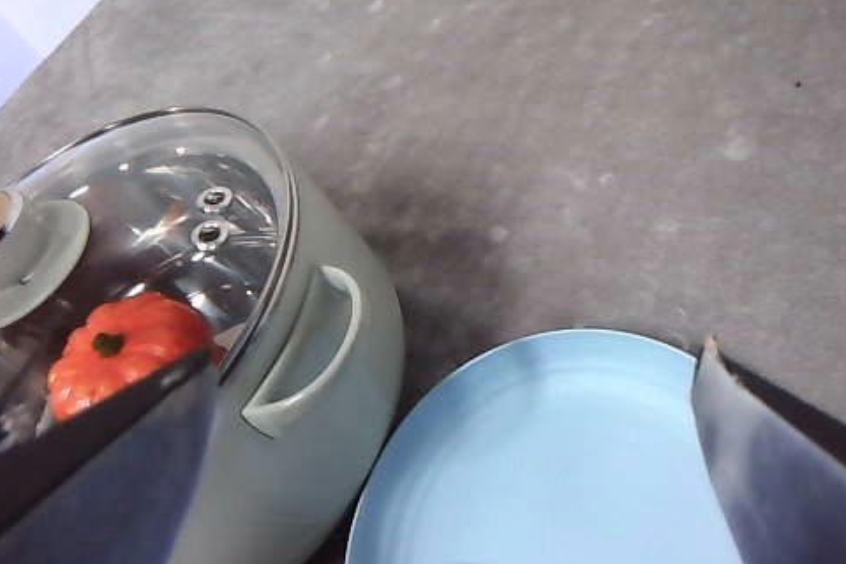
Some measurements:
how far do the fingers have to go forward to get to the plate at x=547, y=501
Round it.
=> ~7 inches.
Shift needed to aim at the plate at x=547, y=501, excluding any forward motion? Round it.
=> Right by 2 inches, down by 7 inches.
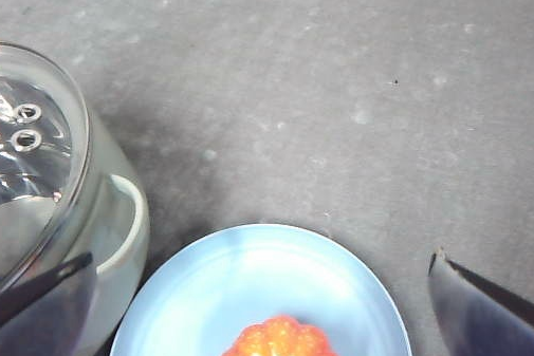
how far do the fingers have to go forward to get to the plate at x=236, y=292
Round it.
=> ~7 inches.
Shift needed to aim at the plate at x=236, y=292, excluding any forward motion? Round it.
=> Left by 1 inch, down by 6 inches.
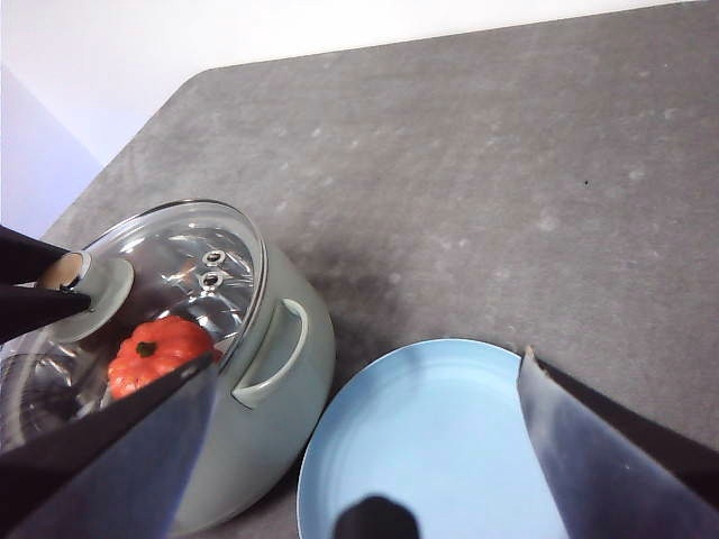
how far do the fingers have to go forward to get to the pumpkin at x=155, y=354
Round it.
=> ~9 inches.
